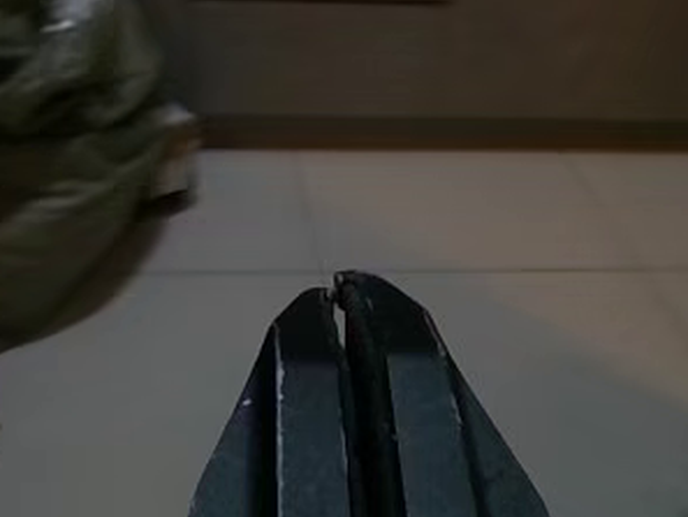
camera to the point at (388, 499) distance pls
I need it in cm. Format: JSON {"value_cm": 7.5}
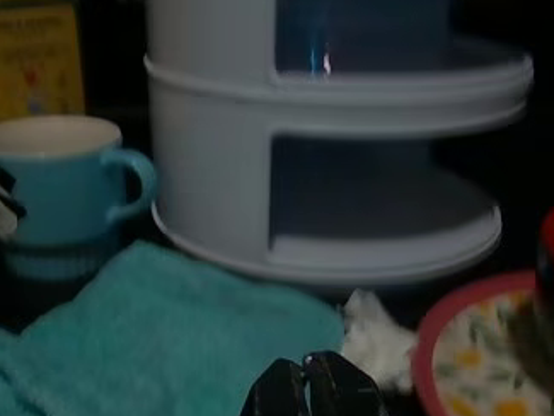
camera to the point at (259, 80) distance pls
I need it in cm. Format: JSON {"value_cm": 35.1}
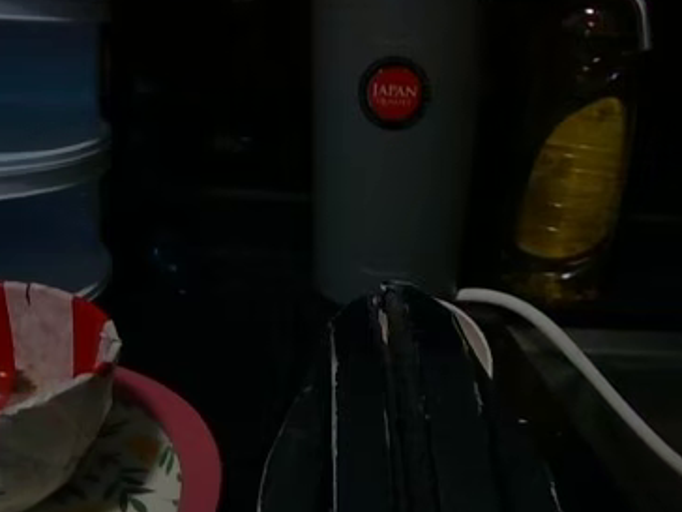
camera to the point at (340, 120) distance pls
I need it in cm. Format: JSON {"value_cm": 50.3}
